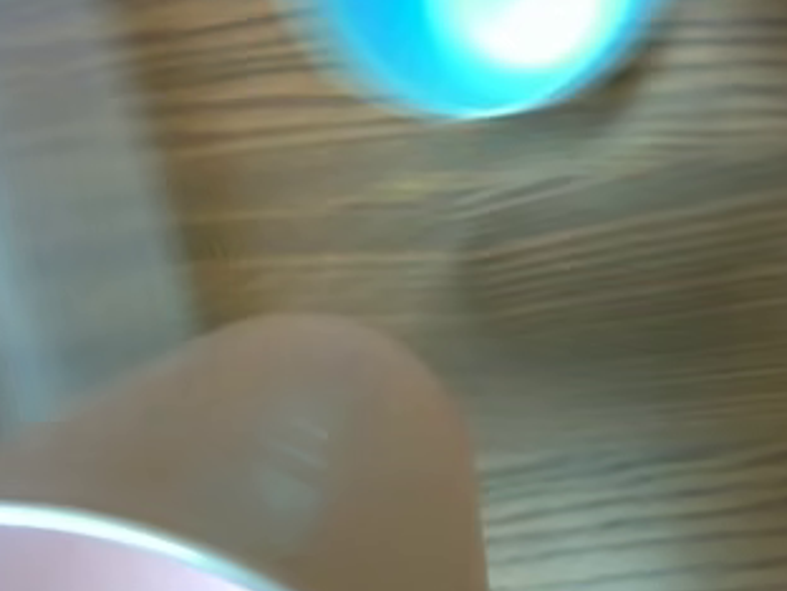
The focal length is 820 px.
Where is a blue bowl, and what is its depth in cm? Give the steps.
Location: (475, 26)
Edges: (306, 27), (644, 27)
Apparent span = 644 − 306 = 338 px
Real span ≈ 10.3 cm
Distance = focal length × real span ÷ apparent span = 820 × 10.3 ÷ 338 = 25.0 cm
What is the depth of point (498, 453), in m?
0.285
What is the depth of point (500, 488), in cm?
28.9
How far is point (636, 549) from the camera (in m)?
0.286
